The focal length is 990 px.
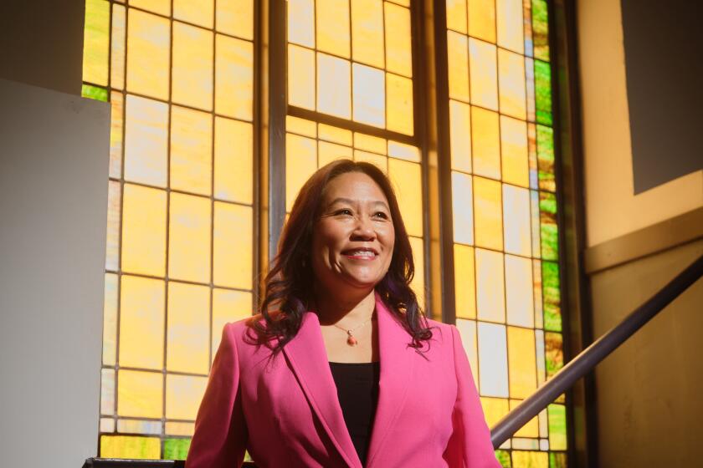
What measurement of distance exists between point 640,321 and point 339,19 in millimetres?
2630

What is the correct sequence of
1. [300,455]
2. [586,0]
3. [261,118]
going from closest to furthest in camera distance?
[300,455] → [261,118] → [586,0]

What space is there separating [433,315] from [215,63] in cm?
180

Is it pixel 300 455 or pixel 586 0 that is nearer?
pixel 300 455

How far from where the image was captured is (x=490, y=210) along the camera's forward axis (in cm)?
579

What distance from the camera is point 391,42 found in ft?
18.7

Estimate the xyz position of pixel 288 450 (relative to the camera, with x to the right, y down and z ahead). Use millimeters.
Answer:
(-128, 440, 2006)

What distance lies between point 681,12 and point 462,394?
14.8ft

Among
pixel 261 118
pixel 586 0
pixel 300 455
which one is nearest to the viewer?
pixel 300 455

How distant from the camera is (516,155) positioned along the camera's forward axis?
235 inches

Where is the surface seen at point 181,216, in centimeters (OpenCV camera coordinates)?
(-81, -9, 470)

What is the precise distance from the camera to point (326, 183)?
2.28 metres

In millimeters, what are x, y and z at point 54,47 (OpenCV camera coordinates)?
(-923, -582, 3084)

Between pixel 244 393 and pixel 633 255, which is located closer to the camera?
pixel 244 393

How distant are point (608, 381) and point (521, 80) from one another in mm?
1896

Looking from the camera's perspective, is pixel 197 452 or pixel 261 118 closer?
pixel 197 452

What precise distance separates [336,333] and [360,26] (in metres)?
3.65

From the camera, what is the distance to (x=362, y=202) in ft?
7.32

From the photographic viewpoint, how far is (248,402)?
208cm

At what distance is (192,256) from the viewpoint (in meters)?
4.70

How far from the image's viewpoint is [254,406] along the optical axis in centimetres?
207

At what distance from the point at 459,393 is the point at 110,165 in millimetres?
2751

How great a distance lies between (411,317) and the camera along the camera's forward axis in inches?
88.3
